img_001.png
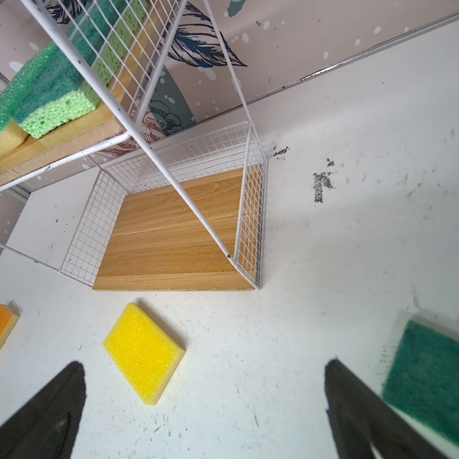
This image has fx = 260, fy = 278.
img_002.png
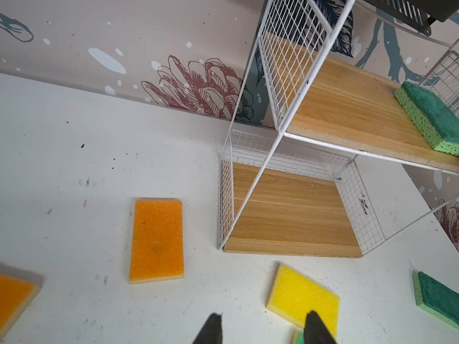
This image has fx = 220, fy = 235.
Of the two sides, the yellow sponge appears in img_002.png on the right.
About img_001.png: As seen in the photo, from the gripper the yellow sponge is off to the left.
